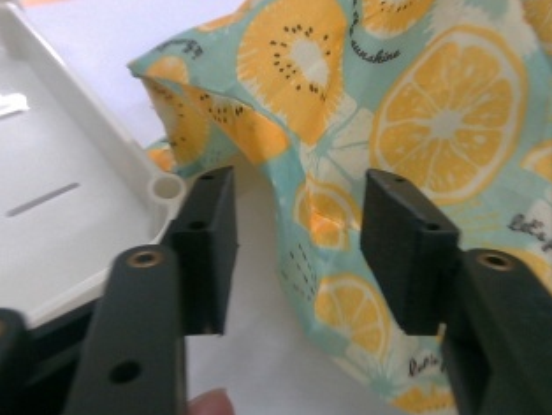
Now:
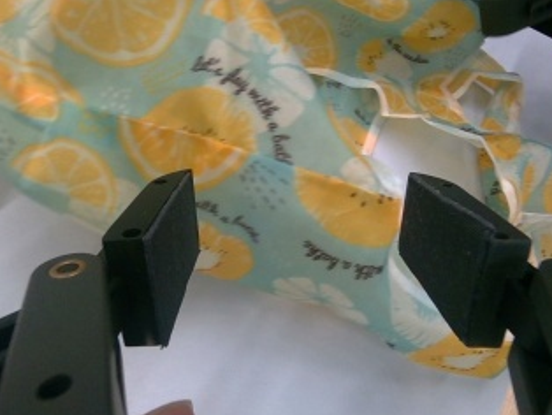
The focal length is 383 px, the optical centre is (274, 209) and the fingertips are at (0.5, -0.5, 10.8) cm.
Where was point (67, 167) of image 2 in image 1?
[353, 309]
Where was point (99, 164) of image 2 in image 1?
[377, 304]
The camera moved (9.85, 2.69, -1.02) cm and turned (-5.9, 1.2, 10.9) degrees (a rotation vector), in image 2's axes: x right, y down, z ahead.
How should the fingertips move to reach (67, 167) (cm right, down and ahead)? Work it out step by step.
Same point in image 1: (353, 309)
Lens distortion: small
Corrected for the turn = (353, 309) rotated by (5.9, -1.2, -10.9) degrees = (357, 252)
Parallax in x = 357 - 67 = 290 px
Pixels from centre = 357 - 274 = 83 px
Depth = (focal length * move right - pixels from centre * move ahead) / parallax = (383 * 9.85 - 83 * (-1.02)) / 290 = (3772.55 - (-84.66)) / 290 = 3857.21 / 290 = 13.3 cm
Right of the camera = (x - centre x) * depth / focal length = (67 - 274) * 13.3 / 383 = -7.2 cm
Down from the camera = (y - centre y) * depth / focal length = (167 - 209) * 13.3 / 383 = -1.5 cm
Offset = (right, down, depth) - fingertips = (-7.2, -1.5, 13.3) - (0.5, -0.5, 10.8) = (-7.7, -1.0, 2.5) cm
If I closed now, would that point be between the fingertips? no
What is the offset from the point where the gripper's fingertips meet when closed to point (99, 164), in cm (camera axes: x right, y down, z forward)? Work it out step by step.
Same point in image 1: (377, 304)
Lens distortion: small
Corrected for the turn = (377, 304) rotated by (5.9, -1.2, -10.9) degrees = (379, 243)
Parallax in x = 379 - 99 = 280 px
Pixels from centre = 379 - 274 = 105 px
Depth = (focal length * move right - pixels from centre * move ahead) / parallax = (383 * 9.85 - 105 * (-1.02)) / 280 = (3772.55 - (-107.1)) / 280 = 3879.65 / 280 = 13.9 cm
Right of the camera = (x - centre x) * depth / focal length = (99 - 274) * 13.9 / 383 = -6.4 cm
Down from the camera = (y - centre y) * depth / focal length = (164 - 209) * 13.9 / 383 = -1.6 cm
Offset = (right, down, depth) - fingertips = (-6.4, -1.6, 13.9) - (0.5, -0.5, 10.8) = (-6.9, -1.1, 3.1) cm
If I closed now, would that point be between the fingertips? no
